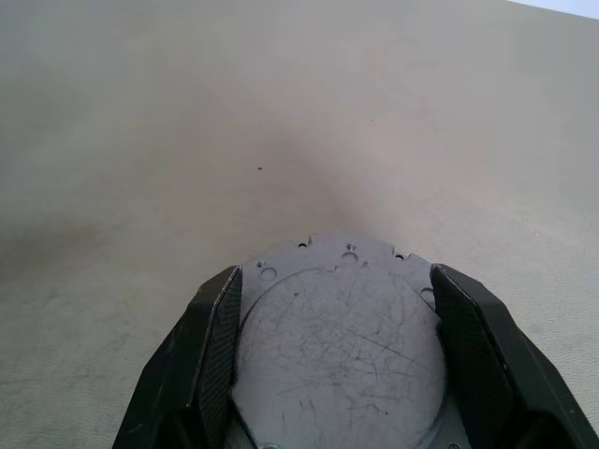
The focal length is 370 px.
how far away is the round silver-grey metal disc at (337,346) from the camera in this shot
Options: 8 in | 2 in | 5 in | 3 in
3 in
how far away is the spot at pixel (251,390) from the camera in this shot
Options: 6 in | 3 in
3 in
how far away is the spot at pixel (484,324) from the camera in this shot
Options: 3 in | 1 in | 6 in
3 in
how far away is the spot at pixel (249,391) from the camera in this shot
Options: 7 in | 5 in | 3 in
3 in
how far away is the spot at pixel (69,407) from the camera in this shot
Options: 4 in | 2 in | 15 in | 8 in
4 in
